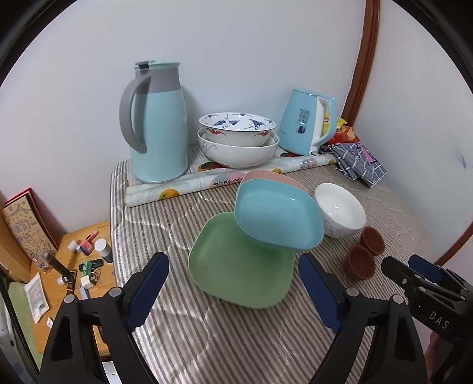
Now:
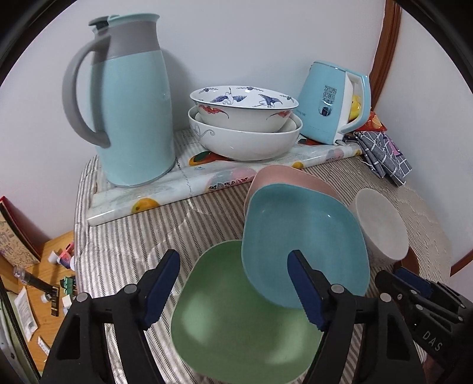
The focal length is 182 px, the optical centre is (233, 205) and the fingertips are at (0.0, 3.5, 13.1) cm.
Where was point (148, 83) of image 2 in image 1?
[175, 112]
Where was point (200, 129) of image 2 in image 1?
[207, 145]
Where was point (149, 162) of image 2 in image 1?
[171, 166]
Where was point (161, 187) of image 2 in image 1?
[180, 182]
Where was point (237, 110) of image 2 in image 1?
[232, 132]
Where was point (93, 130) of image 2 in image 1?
[137, 140]
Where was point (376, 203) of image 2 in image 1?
[335, 193]
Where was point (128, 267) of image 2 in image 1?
[156, 233]
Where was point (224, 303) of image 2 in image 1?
[224, 250]
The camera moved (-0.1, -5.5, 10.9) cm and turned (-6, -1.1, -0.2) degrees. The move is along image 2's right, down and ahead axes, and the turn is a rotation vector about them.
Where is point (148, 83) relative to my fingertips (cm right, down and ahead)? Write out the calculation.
In image 1: (175, 112)
Lens distortion: too large to triangulate
Estimated depth ≈ 15.6 cm
Right of the camera ≈ -9.8 cm
Down from the camera ≈ -13.9 cm
From the fingertips = (right, down, depth) - fingertips = (-9.8, -13.9, 15.6) - (0.0, 3.5, 13.1) = (-9.8, -17.4, 2.5) cm
Between the fingers? no
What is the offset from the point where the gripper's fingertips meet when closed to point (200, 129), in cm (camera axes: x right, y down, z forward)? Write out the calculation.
In image 1: (207, 145)
Lens distortion: small
With the camera's turn undone = (207, 145) rotated by (6, 1.1, 0.2) degrees = (210, 123)
Parallax in x = 210 - 200 = 10 px
Pixels from centre = 210 - 233 = -23 px
Depth = (focal length * move right - pixels from centre * move ahead) / parallax = (182 * (-0.1) - (-23) * 10.9) / 10 = (-18.2 - (-250.7)) / 10 = 232.5 / 10 = 23.2 cm
Right of the camera ≈ -4.6 cm
Down from the camera ≈ -10.5 cm
From the fingertips = (right, down, depth) - fingertips = (-4.6, -10.5, 23.2) - (0.0, 3.5, 13.1) = (-4.6, -14.0, 10.1) cm
Between the fingers? no
